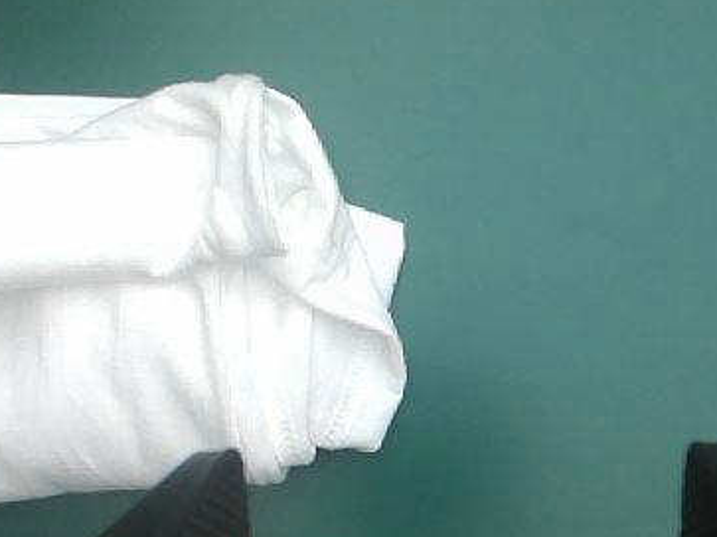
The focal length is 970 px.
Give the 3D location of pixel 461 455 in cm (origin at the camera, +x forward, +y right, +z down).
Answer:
(31.3, 3.3, 6.0)

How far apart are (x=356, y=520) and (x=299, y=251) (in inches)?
3.43

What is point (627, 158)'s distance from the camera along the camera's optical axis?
0.327 metres

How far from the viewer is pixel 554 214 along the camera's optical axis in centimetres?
32.4

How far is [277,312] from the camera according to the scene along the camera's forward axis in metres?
0.308

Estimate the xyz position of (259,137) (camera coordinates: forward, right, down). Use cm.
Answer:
(31.1, -3.1, -4.1)

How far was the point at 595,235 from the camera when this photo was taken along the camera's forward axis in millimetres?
323

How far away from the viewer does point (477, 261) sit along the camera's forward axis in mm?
323

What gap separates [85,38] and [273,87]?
6.5 centimetres

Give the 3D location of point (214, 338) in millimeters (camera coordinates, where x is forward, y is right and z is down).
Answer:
(304, -44, 21)

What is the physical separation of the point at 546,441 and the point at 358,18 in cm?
15.7

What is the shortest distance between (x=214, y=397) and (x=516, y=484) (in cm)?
9.9

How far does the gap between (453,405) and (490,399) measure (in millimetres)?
12

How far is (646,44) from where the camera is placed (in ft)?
1.093

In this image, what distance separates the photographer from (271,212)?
0.307 metres

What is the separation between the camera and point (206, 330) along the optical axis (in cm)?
30.5

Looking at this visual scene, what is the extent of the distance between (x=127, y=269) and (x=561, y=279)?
0.140 m

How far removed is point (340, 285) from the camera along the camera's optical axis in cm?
30.9
